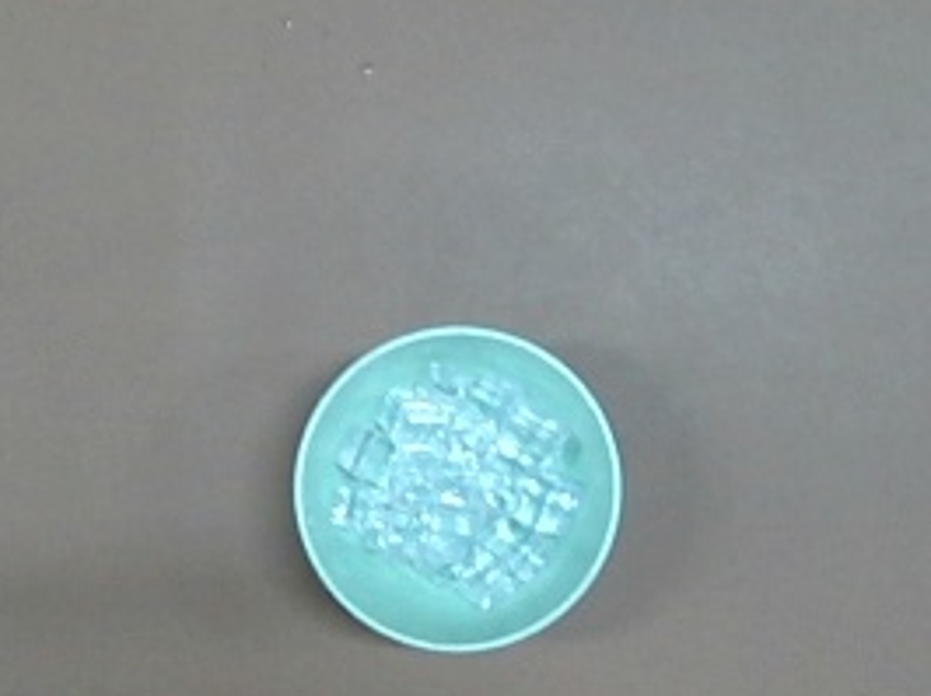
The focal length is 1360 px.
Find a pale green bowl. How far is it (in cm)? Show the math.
Location: (418, 610)
Endpoints: (342, 604), (569, 376)
Apparent size = √((569 - 342)² + (604 - 376)²) = 322 px
Actual size ≈ 13.6 cm
Distance = focal length · actual size / apparent size = 1360 · 13.6 / 322 = 57.4 cm
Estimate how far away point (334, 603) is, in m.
0.622
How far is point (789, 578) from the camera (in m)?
0.614
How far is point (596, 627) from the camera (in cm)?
61.9
